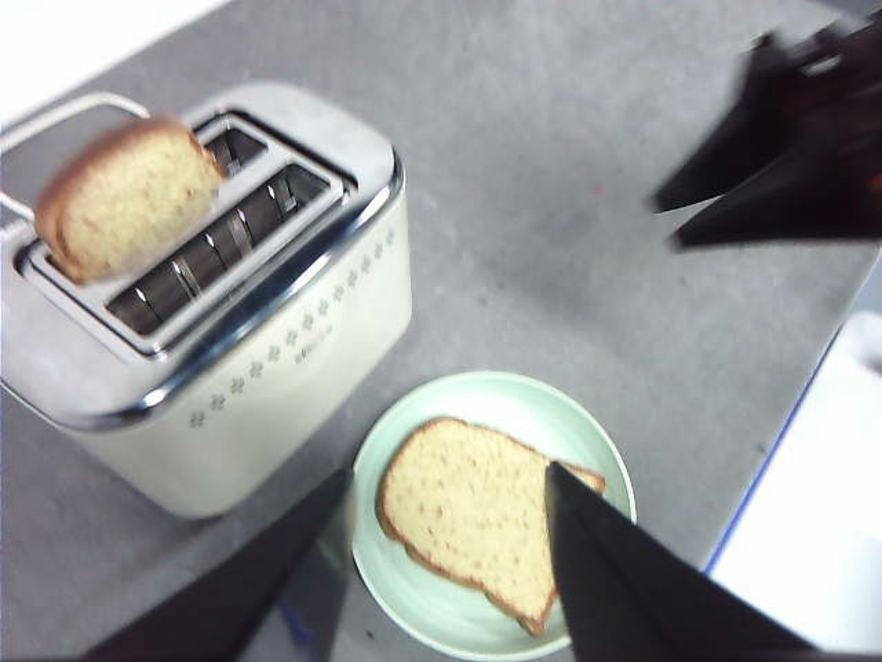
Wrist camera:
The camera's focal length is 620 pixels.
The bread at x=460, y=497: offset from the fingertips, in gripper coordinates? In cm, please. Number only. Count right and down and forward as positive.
(0.5, 19.0, 26.4)

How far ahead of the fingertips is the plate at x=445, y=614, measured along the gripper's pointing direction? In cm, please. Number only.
22.1

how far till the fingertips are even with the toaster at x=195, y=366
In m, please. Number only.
0.185

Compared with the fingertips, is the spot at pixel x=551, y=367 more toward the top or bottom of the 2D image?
Top

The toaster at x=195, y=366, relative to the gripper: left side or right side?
left

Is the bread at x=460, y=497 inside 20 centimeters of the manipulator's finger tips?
No

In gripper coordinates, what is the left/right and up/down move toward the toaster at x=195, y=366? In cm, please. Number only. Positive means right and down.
(-13.0, 5.6)

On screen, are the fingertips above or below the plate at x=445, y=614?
Above

